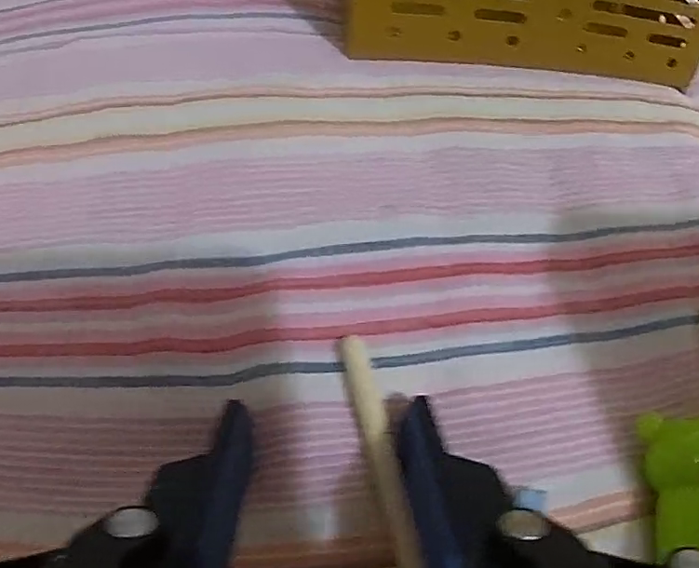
I need to know which of the spot at (421, 507) and the spot at (130, 132) is farther from the camera. the spot at (130, 132)
Give me the range from the camera to the spot at (3, 308). about 5.2in
From where this photo was taken, how far away is the spot at (529, 384)? about 5.1in
Tell me which of the spot at (431, 236) and the spot at (151, 25) sits nearer to the lens. the spot at (431, 236)
From the spot at (249, 164), how far is the spot at (3, 308)? about 3.2in
Let me know the depth of the spot at (249, 164). about 6.3in
